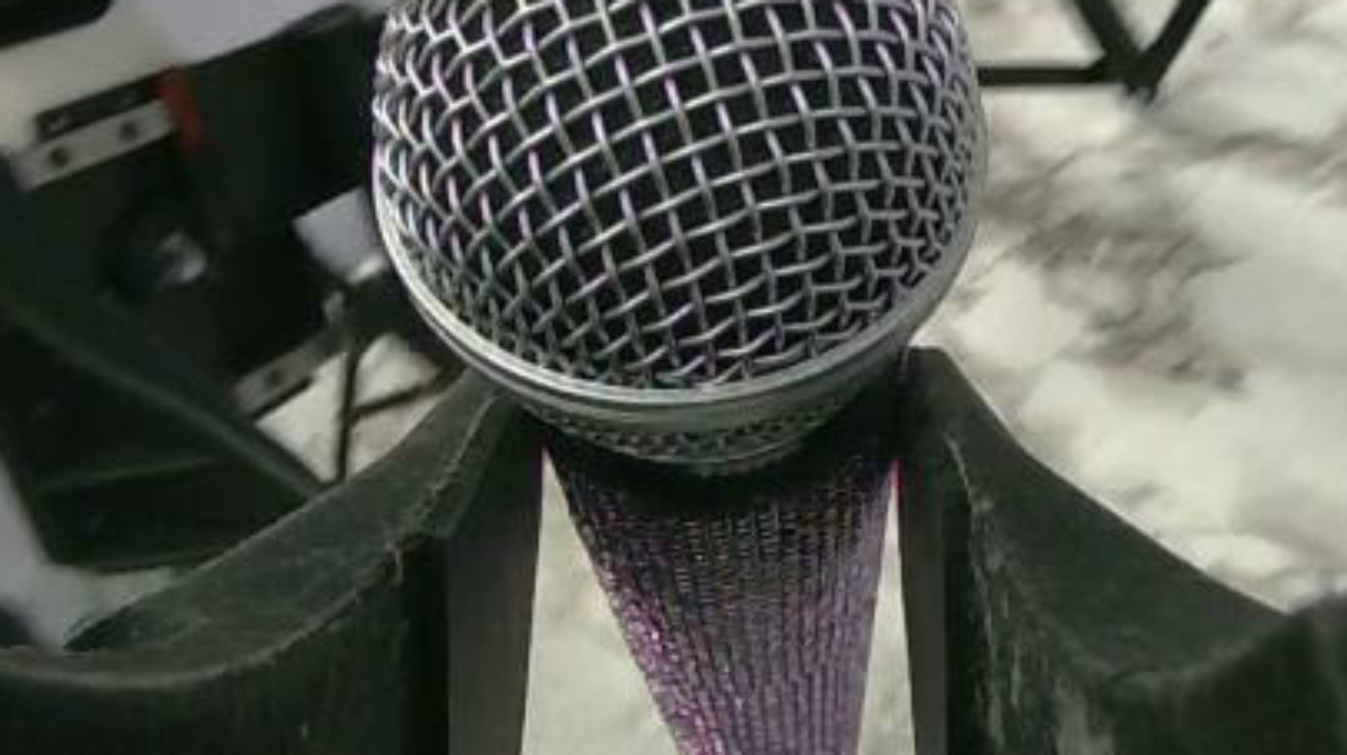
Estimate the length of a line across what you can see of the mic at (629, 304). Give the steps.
Actual span ~ 4.1 cm
Endpoints: (389, 251), (895, 363)
Span in pixels = sqrt((895 - 389)**2 + (363 - 251)**2) = 518 px
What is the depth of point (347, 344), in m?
0.389
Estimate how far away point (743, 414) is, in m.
0.100
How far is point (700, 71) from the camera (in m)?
0.093
